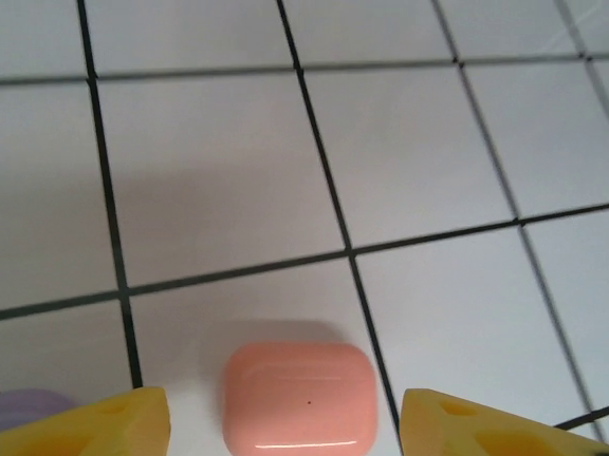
Along where the gripper points, the separation between its tips and the salmon-pink charging case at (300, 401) is 1.7 inches.
